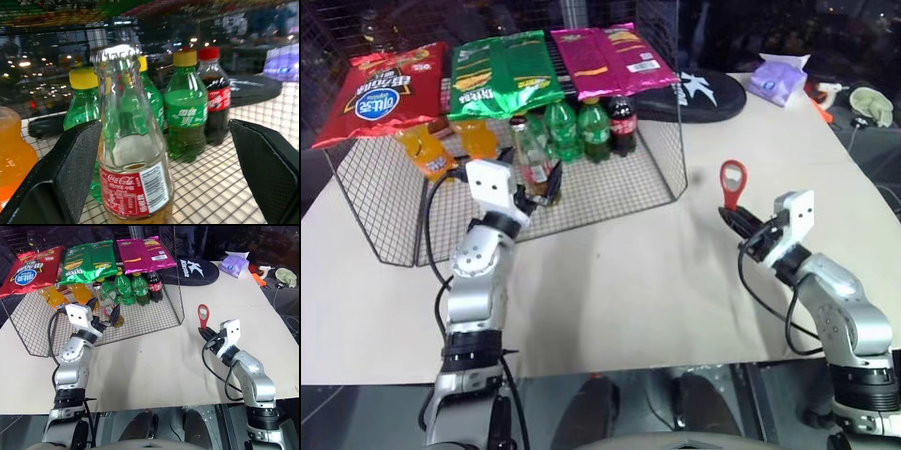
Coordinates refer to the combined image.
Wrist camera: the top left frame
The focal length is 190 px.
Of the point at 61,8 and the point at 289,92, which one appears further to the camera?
the point at 289,92

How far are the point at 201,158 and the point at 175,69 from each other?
14.5 centimetres

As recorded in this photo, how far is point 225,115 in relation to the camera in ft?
1.018

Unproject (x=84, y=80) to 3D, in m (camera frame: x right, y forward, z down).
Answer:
(-0.064, 0.179, -0.030)

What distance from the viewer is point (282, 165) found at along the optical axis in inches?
2.47

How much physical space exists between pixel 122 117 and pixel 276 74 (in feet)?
2.267

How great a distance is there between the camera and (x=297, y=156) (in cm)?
6.3

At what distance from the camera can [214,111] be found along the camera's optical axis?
0.978ft

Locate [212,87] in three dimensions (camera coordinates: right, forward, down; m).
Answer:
(0.097, 0.284, -0.038)

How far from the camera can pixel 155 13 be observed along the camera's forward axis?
27.3 cm

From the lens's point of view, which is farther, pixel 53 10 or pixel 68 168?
pixel 53 10

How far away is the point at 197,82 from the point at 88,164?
0.208 m

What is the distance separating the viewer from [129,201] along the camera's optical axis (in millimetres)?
138

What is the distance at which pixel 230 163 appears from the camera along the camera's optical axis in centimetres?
27.4

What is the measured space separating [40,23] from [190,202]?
293 mm

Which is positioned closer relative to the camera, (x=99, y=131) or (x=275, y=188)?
(x=275, y=188)

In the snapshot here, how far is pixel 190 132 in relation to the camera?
266mm

